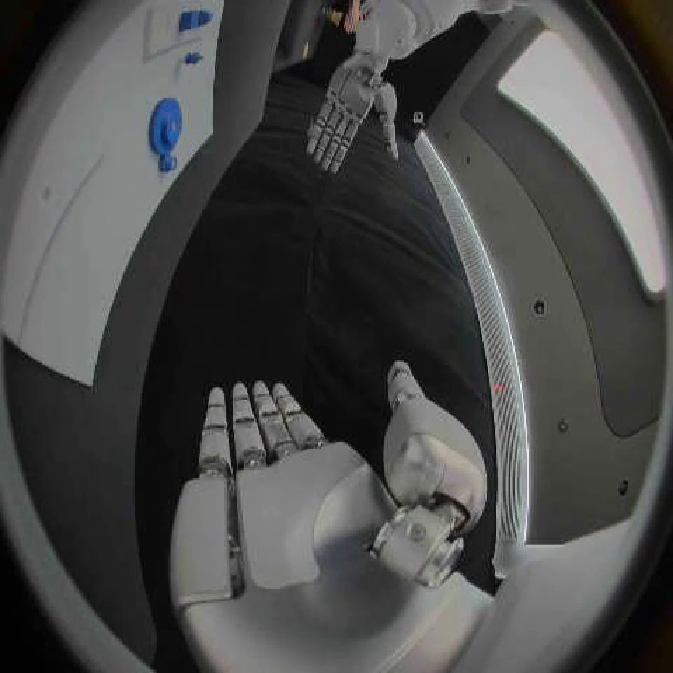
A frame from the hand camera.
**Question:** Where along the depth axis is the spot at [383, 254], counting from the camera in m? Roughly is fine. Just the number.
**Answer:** 1.02

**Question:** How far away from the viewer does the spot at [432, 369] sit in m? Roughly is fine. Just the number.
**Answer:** 0.89

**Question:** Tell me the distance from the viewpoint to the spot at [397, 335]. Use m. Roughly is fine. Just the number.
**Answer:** 0.88

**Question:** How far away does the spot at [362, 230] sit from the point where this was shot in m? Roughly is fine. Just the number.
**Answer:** 1.03

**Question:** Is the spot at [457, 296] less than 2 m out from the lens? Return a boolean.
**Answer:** True

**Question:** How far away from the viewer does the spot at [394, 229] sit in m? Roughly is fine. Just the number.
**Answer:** 1.15

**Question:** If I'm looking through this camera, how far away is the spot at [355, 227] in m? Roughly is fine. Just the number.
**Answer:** 1.02

